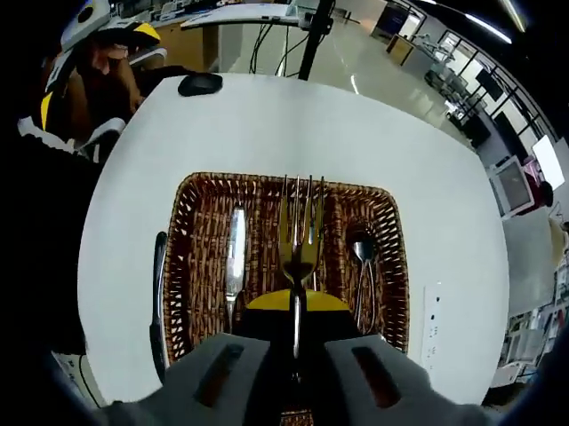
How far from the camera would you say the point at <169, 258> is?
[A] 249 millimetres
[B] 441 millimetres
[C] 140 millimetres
C
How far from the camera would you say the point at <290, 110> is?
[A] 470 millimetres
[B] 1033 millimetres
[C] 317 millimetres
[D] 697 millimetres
C
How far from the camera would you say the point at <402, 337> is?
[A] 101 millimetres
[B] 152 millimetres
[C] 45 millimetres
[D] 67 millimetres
B
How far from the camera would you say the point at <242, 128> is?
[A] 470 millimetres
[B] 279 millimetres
B
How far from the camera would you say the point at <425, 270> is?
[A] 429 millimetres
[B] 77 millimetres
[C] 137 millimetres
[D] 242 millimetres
D
